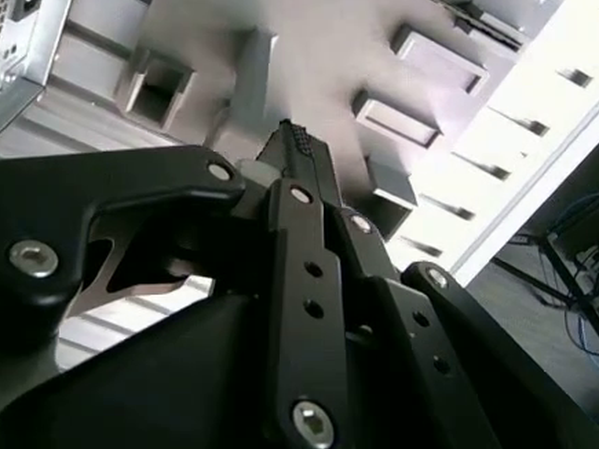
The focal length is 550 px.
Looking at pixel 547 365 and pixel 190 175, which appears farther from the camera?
pixel 547 365

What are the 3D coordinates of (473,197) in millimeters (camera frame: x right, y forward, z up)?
(126, 411, 20)

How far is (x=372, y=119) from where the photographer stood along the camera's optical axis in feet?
1.154

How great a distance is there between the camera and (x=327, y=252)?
0.348 ft

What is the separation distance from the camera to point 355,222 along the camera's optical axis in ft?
0.428

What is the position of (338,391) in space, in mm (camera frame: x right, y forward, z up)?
(5, 74, -22)

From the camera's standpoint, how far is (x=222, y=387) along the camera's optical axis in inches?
2.94

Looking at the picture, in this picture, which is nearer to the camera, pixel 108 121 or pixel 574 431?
pixel 574 431

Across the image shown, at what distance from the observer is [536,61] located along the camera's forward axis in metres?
0.351

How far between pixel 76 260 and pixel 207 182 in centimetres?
3.9

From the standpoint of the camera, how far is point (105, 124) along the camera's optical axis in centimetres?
36.5

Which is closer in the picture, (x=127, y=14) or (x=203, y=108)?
(x=127, y=14)

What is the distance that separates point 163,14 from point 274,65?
0.075 metres

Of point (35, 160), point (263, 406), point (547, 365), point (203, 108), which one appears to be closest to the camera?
point (263, 406)

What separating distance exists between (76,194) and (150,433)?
1.68 inches

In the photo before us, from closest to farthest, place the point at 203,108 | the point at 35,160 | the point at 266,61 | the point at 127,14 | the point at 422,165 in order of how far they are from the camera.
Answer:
the point at 35,160, the point at 266,61, the point at 127,14, the point at 203,108, the point at 422,165

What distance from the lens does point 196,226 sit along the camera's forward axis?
0.113 metres

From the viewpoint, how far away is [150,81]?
1.082ft

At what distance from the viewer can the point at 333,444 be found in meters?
0.067

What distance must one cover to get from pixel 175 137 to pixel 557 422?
0.316m

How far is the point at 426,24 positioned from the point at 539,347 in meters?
1.565

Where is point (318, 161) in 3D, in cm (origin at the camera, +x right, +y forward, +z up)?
(0.5, 15.3, 1.8)

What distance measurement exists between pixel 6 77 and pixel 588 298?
1.143 meters
